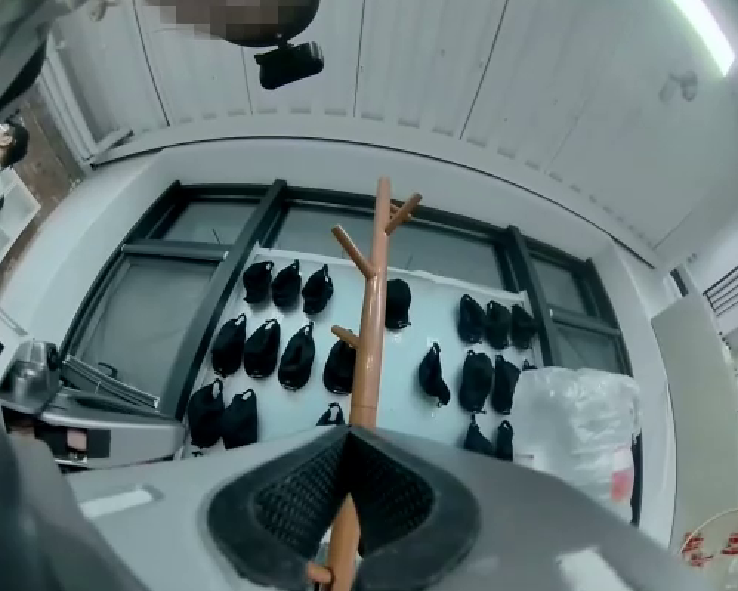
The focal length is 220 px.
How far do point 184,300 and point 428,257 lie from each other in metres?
1.385

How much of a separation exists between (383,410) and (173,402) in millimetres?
814

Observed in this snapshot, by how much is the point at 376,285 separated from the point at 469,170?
54.99 inches

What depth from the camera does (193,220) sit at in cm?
133.4

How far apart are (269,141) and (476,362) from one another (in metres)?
1.694

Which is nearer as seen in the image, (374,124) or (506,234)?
(374,124)

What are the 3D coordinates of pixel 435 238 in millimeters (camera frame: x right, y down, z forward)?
(463, -397, 1524)

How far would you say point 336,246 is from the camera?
133.6 cm

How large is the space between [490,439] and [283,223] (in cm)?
166.2

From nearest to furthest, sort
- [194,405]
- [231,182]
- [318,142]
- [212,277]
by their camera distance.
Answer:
[194,405] < [212,277] < [318,142] < [231,182]

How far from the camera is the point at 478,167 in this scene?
130.5 centimetres

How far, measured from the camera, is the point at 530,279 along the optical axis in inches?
48.61

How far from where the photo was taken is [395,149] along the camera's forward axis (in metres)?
1.261

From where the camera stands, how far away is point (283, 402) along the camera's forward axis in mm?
769

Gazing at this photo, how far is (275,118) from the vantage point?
1.229 m

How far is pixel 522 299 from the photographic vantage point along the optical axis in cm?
123.6

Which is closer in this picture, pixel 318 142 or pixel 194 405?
pixel 194 405

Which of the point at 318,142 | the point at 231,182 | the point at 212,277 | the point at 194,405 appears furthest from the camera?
the point at 231,182

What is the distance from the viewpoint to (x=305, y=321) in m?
0.968

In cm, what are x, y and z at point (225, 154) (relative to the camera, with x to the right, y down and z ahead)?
(-93.7, -97.8, 121.0)

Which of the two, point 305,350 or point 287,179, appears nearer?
point 305,350

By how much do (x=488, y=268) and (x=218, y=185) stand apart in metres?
2.037

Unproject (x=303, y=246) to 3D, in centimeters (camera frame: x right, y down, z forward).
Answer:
(-39.0, -30.5, 130.8)
